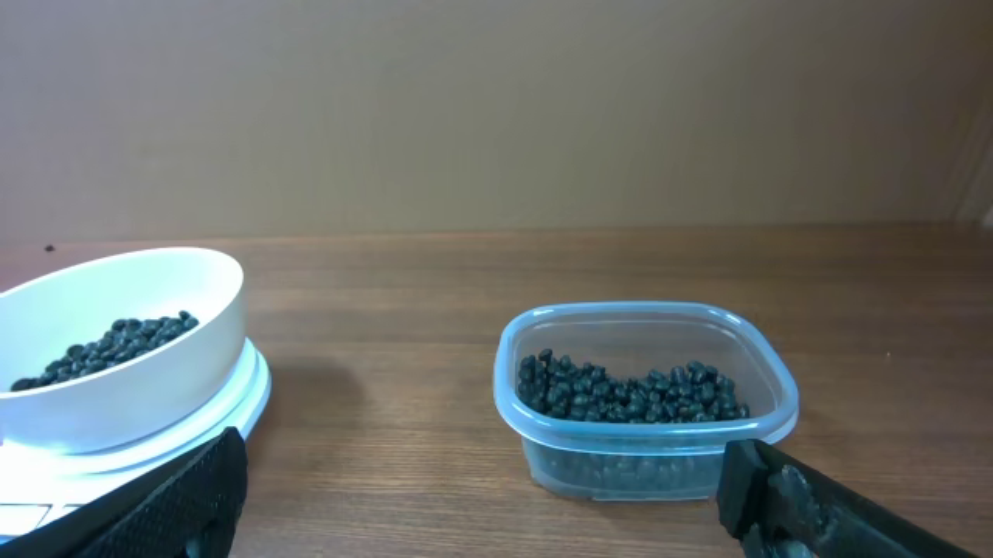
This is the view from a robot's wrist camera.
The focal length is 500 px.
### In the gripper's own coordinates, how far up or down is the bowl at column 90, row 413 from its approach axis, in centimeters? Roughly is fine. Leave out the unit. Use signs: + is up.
-10

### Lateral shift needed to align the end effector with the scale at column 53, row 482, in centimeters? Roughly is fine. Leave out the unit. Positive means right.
-26

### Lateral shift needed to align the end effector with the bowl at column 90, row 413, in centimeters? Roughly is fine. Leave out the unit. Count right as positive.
-21

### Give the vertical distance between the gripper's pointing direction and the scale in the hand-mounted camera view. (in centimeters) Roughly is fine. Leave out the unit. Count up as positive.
-16

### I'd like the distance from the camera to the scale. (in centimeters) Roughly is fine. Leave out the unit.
29

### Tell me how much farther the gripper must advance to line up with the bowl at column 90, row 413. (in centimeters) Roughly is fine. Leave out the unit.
13

